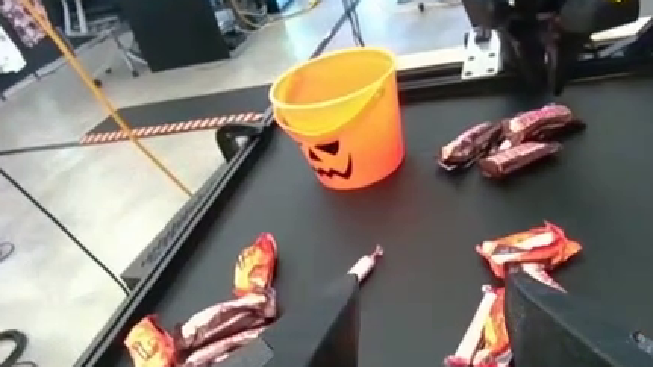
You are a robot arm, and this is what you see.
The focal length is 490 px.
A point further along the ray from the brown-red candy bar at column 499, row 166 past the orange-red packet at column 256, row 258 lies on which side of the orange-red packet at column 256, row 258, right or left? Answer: left
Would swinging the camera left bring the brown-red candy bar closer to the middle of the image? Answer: no
